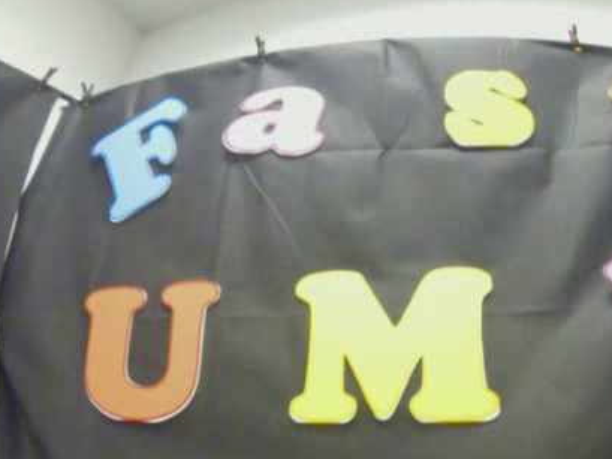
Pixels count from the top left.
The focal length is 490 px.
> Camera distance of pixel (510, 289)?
0.761 meters
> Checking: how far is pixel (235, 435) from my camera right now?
0.734 meters
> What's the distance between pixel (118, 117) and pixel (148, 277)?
0.583 meters
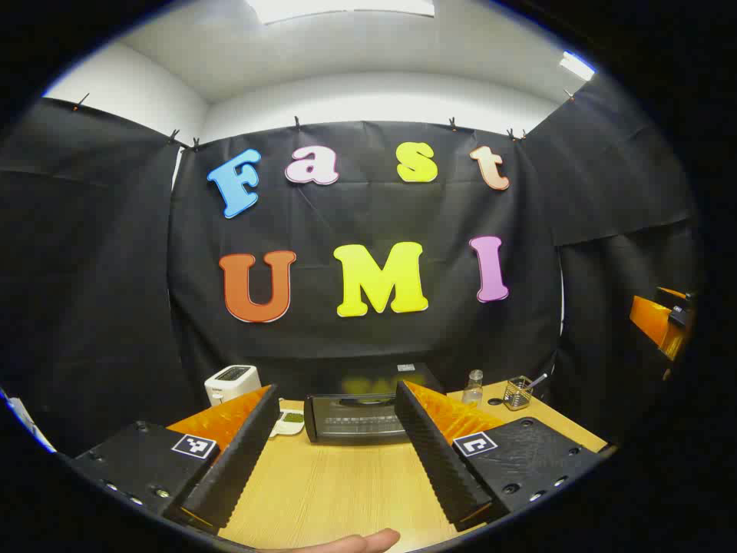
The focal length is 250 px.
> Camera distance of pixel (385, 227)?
0.926 meters
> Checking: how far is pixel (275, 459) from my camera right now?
0.388 meters
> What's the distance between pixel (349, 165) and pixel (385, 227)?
0.341 meters
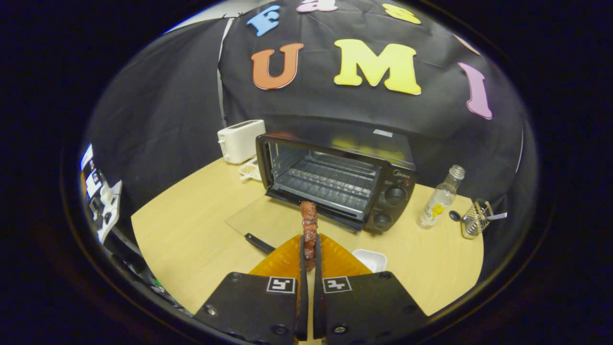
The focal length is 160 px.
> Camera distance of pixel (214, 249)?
0.282 meters
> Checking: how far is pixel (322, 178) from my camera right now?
0.462 meters
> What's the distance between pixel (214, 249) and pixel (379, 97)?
0.757 meters
